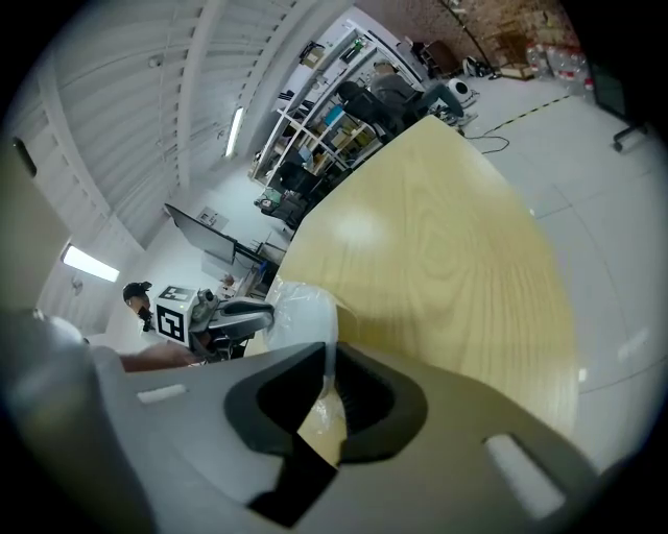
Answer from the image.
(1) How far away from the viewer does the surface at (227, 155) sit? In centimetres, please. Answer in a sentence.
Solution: In this image, the depth of the surface at (227, 155) is roughly 254.9 cm.
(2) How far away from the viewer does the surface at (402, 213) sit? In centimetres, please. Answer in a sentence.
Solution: In this image, the depth of the surface at (402, 213) is roughly 19.0 cm.
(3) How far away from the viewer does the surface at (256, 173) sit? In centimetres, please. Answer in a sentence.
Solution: In this image, the depth of the surface at (256, 173) is roughly 334.1 cm.
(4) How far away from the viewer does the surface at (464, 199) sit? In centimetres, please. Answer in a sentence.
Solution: In this image, the depth of the surface at (464, 199) is roughly 12.2 cm.
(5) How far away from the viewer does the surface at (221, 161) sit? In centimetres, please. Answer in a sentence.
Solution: In this image, the depth of the surface at (221, 161) is roughly 304.5 cm.
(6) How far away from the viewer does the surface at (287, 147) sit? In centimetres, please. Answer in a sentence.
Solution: In this image, the depth of the surface at (287, 147) is roughly 266.3 cm.
